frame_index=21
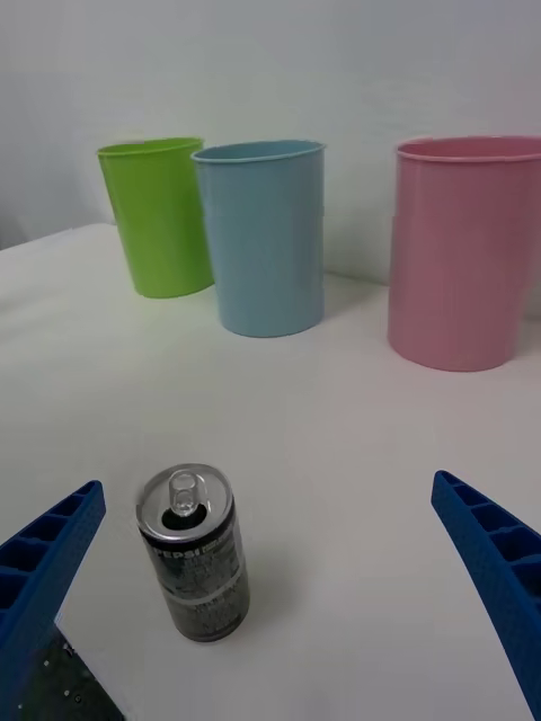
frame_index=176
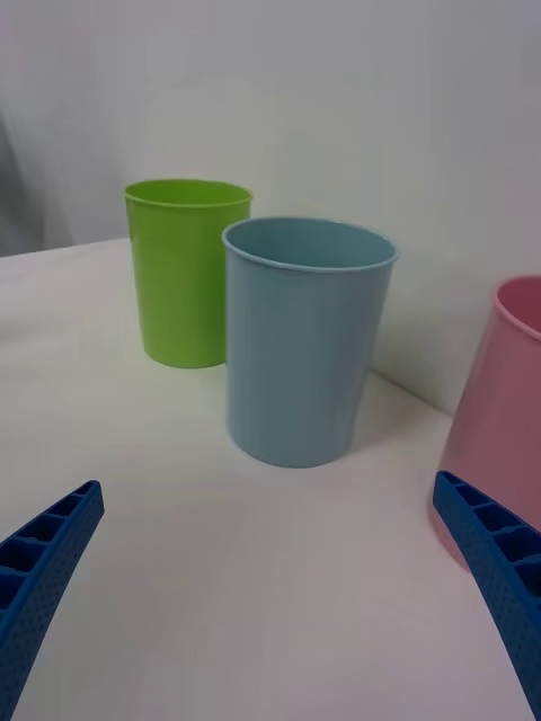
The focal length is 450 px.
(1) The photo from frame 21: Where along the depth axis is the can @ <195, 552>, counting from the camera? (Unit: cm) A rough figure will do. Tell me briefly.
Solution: Approximately 22 centimetres.
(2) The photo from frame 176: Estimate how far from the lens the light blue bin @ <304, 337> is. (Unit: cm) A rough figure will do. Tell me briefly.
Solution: Close to 39 centimetres.
